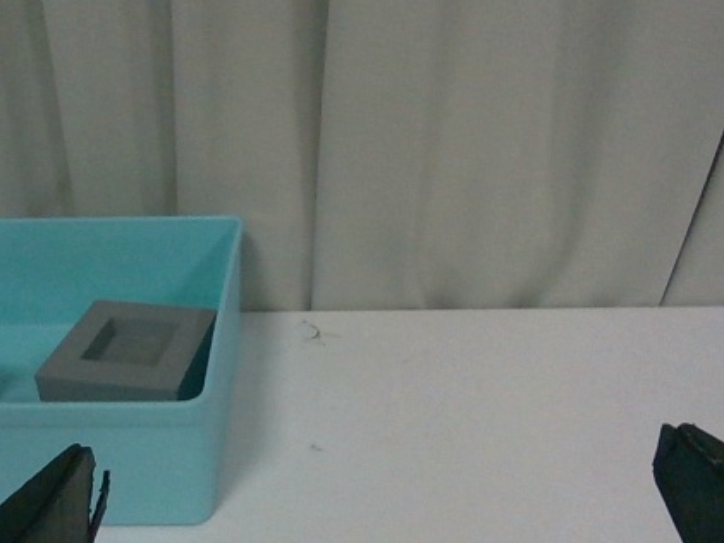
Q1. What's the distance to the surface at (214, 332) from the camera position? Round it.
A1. 40 cm

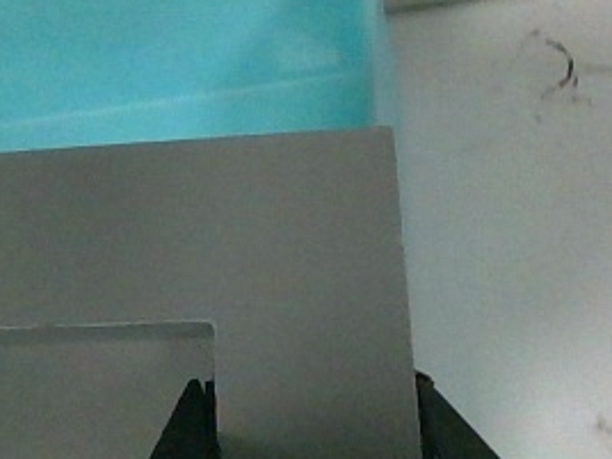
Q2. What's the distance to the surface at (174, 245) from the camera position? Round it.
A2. 9 cm

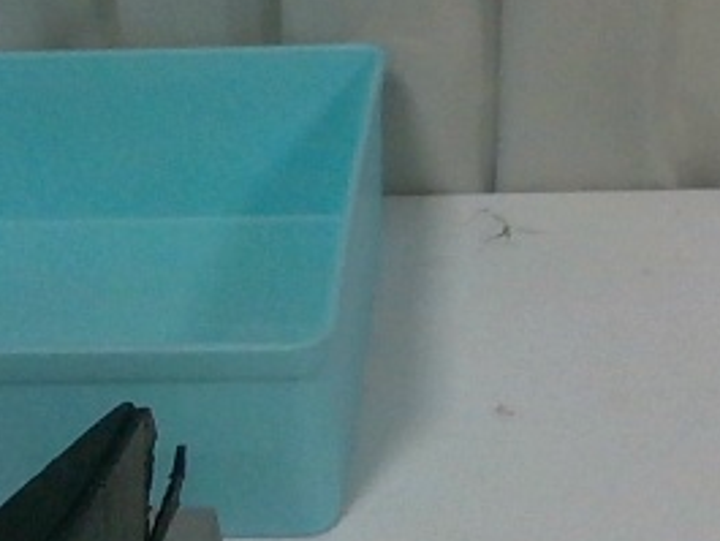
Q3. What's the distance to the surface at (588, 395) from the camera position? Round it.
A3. 48 cm

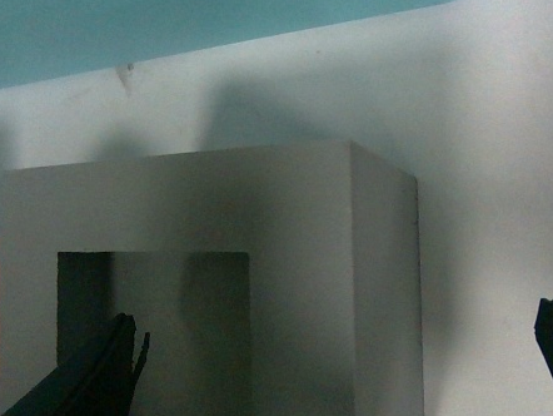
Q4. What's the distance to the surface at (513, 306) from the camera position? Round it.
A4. 15 cm

